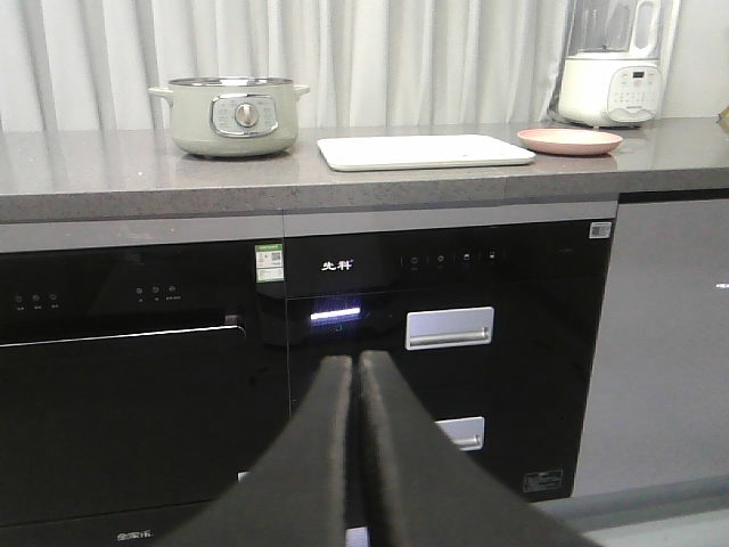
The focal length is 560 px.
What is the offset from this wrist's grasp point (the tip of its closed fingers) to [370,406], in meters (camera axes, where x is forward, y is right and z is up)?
(-0.024, 0.003, 0.004)

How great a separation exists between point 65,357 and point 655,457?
46.39 inches

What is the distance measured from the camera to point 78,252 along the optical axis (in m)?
0.86

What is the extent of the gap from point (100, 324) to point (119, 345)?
0.04 metres

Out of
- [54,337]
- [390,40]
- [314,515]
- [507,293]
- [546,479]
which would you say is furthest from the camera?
[390,40]

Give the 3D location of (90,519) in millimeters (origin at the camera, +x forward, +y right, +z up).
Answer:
(1012, -463, -478)

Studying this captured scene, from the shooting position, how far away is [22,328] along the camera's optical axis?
0.88m

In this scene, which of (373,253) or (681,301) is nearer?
(373,253)

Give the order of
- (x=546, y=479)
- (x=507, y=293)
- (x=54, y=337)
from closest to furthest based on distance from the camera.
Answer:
1. (x=54, y=337)
2. (x=507, y=293)
3. (x=546, y=479)

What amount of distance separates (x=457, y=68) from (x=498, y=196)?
0.69m

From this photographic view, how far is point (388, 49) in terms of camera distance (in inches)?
57.10

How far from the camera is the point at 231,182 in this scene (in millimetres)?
887

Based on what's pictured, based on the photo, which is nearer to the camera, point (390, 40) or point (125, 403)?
point (125, 403)

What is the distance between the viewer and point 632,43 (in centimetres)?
139.6

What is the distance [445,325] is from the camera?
1.02 m

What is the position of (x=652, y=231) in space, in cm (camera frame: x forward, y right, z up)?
(101.9, 53.8, 3.3)

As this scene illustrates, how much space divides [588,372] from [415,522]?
1.16 metres

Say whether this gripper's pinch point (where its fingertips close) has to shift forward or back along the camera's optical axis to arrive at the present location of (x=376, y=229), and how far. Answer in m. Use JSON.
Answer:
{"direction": "forward", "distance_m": 0.810}

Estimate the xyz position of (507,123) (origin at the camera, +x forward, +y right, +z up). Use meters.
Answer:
(1.552, 0.428, 0.347)

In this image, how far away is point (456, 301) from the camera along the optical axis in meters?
1.00

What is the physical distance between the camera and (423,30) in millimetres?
1435

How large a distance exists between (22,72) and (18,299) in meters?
0.74

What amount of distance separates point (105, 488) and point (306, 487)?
1.09 metres

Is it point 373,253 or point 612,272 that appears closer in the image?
point 373,253

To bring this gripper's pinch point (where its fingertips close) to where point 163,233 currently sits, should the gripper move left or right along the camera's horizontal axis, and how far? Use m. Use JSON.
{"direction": "left", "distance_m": 0.288}

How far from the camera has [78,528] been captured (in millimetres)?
1014

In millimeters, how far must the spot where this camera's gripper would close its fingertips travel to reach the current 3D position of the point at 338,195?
778
